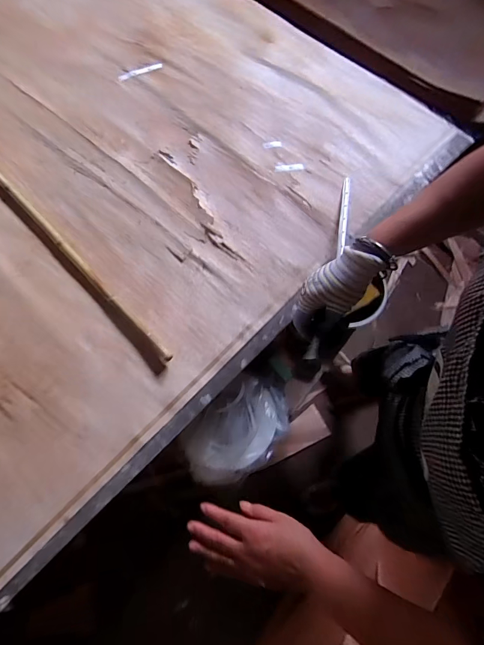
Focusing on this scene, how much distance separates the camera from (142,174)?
2.252 feet

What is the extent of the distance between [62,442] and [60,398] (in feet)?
0.21

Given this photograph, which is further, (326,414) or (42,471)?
(326,414)

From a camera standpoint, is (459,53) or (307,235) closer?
(307,235)

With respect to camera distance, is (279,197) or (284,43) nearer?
(279,197)

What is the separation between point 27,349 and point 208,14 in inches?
34.19

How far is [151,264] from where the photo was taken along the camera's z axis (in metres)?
0.63

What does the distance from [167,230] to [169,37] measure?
0.51 m

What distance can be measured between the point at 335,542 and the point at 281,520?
2.643 feet

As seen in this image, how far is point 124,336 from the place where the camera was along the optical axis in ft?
1.91

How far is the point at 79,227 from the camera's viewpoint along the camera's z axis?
64.3cm

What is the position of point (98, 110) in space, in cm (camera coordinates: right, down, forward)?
(-29.4, -43.2, 73.1)

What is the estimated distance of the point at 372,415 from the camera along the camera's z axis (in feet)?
4.34

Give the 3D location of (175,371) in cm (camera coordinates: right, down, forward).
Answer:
(-10.7, 7.8, 57.2)

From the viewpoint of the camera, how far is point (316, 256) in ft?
2.11

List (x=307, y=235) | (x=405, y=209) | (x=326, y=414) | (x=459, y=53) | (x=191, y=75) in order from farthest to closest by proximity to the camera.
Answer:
(x=459, y=53), (x=326, y=414), (x=191, y=75), (x=307, y=235), (x=405, y=209)

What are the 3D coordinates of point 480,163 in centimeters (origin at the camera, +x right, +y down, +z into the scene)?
(26.3, -17.5, 39.6)

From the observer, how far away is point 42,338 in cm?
57.6

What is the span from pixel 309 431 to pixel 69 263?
3.310 ft

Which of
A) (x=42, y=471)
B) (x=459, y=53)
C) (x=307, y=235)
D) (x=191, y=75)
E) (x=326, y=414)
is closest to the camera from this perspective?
(x=42, y=471)

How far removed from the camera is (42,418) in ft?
1.78

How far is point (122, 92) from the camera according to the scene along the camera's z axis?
0.76m

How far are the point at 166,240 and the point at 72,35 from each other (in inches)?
23.54
